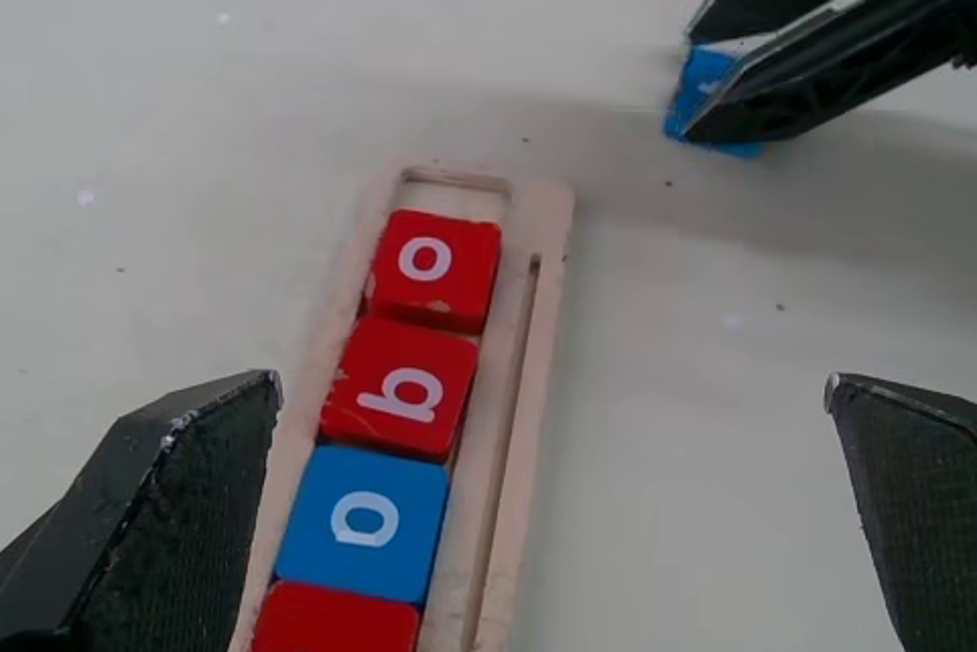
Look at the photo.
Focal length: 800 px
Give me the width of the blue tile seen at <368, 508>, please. roughly 3 cm
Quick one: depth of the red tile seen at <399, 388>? roughly 19 cm
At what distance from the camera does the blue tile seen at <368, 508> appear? roughly 17 cm
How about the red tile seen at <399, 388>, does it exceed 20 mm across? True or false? true
